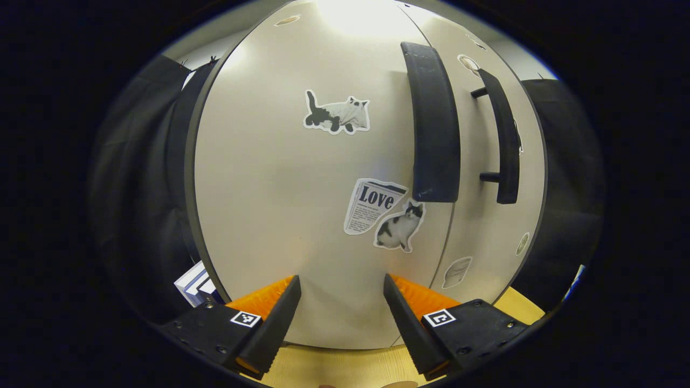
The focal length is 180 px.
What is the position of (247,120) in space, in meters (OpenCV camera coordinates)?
(-0.080, -0.071, 0.113)

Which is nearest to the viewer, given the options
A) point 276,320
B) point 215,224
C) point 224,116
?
point 276,320

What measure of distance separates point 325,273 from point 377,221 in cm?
7.4

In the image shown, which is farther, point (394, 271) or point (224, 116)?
point (394, 271)

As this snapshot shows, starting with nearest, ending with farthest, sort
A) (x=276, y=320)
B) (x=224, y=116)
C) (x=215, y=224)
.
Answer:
(x=276, y=320) → (x=224, y=116) → (x=215, y=224)

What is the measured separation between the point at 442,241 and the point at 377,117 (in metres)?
0.14

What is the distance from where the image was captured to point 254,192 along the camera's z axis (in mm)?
127

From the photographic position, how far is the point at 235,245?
136 millimetres

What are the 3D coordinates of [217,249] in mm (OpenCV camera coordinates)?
(-132, 62, 135)

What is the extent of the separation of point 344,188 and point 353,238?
0.05 m

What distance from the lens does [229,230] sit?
13.2 cm

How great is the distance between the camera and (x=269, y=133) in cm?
11.7

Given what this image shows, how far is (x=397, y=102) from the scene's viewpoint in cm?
11.7

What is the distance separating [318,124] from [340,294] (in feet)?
0.60

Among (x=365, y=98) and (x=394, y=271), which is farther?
(x=394, y=271)

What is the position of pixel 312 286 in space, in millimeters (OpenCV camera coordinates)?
(-31, 102, 149)

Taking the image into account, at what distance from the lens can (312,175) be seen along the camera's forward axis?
0.13m

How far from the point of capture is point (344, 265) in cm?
14.5

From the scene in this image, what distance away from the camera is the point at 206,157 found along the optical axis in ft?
0.38

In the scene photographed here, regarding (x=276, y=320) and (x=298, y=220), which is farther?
(x=298, y=220)

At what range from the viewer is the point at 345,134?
0.12 metres

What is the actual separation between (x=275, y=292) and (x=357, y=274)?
0.256 ft
